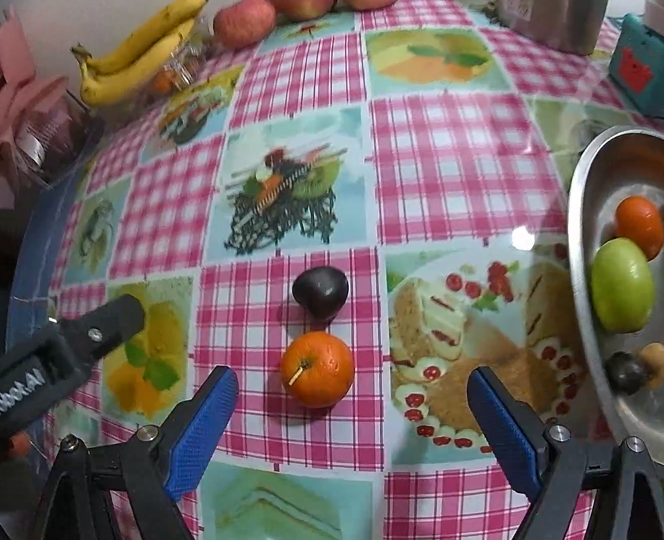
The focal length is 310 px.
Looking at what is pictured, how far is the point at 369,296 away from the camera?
6.46 inches

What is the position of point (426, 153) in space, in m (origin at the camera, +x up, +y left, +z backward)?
(0.075, -0.060, -0.181)

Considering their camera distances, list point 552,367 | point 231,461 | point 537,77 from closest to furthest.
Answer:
point 552,367, point 231,461, point 537,77

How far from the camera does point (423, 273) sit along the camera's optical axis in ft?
0.524

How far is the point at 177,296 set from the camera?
201 millimetres

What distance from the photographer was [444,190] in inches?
6.72

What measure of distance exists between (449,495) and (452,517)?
0.014 metres

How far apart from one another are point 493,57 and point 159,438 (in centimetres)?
32.7

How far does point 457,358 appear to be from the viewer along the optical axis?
14.1 cm

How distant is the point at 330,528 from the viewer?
125mm

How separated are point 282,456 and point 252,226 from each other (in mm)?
144

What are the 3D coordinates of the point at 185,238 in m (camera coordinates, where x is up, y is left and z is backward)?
(0.024, 0.112, -0.215)

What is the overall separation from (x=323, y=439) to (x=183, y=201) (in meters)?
0.206

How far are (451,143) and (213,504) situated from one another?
284mm

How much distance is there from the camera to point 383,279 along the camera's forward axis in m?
0.165

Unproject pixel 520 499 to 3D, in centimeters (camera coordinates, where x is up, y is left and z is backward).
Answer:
(-12.0, -9.8, -10.4)

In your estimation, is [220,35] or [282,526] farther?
[220,35]

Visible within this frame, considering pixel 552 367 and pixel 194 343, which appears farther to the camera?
pixel 194 343

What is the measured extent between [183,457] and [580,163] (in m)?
0.215

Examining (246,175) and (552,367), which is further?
(246,175)

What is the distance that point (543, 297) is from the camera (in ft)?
0.448

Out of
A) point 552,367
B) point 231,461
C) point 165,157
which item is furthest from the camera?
point 165,157

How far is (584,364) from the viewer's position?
0.388 feet
